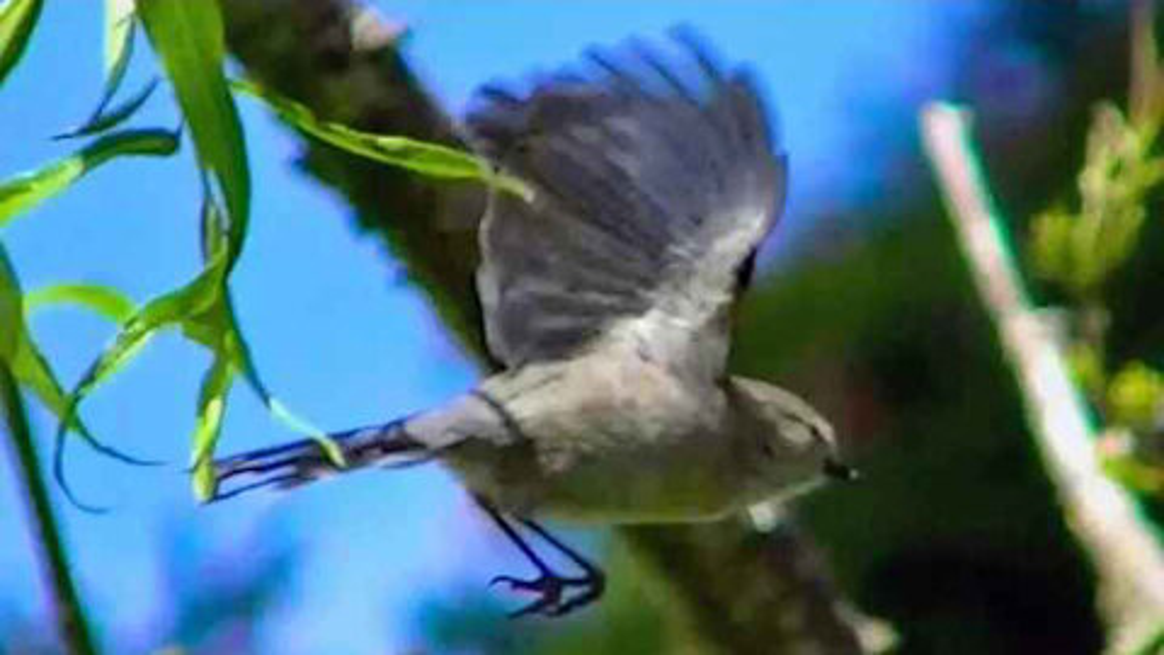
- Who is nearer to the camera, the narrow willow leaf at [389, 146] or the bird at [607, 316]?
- The narrow willow leaf
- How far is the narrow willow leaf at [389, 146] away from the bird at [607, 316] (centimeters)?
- Approximately 15.2 centimeters
